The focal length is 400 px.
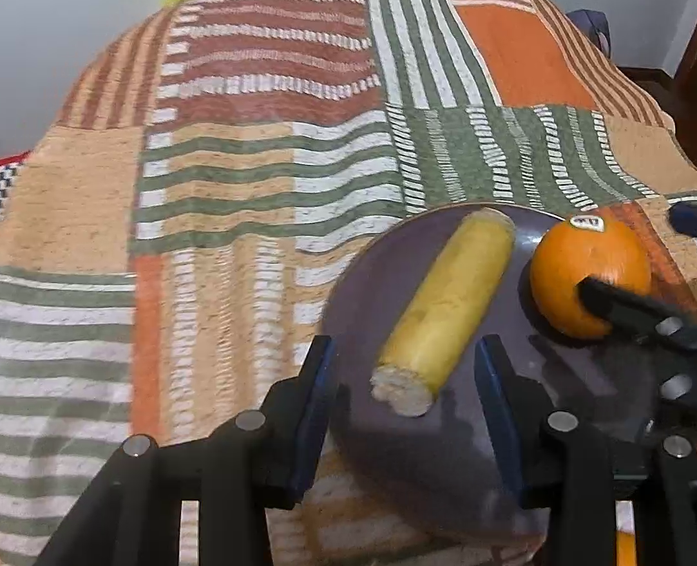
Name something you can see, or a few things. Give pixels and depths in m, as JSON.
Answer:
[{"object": "plate", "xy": [408, 468], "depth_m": 0.164}]

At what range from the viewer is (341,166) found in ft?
0.885

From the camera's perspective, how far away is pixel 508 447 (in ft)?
0.251

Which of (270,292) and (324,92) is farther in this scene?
(324,92)

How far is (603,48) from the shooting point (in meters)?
0.944

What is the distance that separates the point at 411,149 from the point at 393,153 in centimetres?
1.9

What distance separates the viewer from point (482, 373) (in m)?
0.105

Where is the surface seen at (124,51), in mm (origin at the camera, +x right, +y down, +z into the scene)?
(-219, -202, 278)

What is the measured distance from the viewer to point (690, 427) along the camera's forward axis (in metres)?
0.090

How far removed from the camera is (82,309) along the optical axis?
8.40 inches

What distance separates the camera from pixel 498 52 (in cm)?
32.6

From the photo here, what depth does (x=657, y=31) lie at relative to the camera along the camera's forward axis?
1.157 m

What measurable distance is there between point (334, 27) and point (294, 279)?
0.863 ft

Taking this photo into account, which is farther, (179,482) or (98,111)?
(98,111)

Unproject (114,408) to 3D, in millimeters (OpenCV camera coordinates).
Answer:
(-140, 76, 196)

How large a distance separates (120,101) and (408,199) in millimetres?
253

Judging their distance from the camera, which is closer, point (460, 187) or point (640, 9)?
point (460, 187)

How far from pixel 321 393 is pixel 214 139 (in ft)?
0.763
